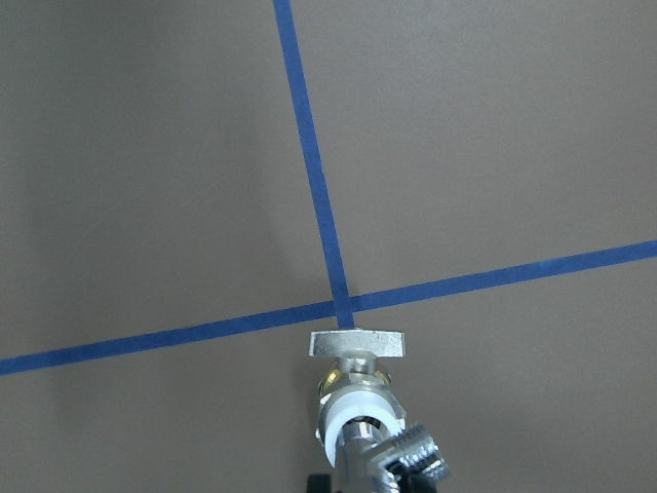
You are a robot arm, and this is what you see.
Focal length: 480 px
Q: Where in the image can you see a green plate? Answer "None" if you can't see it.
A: None
Q: Estimate the real-world distance between point [140, 473] and point [205, 159]. Answer in mm.
A: 204 millimeters
Q: Where in the image can you see any blue tape lines? Answer "None" if you can't see it.
A: [308, 153]
Q: For this image, determine the depth of point [446, 177]. Answer in mm.
A: It's 297 millimeters away.
